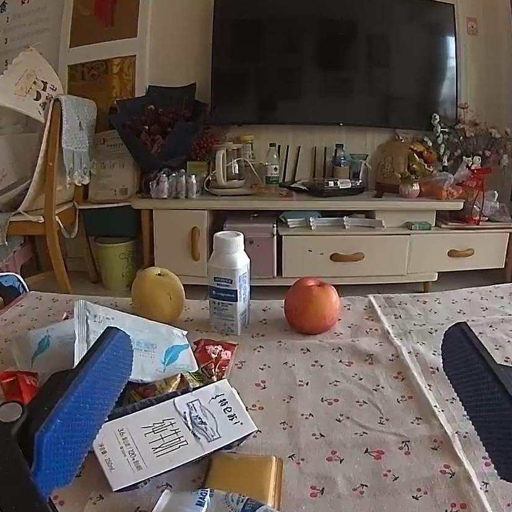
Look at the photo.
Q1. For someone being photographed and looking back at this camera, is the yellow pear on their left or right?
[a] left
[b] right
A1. b

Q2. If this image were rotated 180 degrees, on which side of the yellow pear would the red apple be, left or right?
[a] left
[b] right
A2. a

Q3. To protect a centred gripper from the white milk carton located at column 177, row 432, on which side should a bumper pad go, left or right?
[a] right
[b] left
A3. b

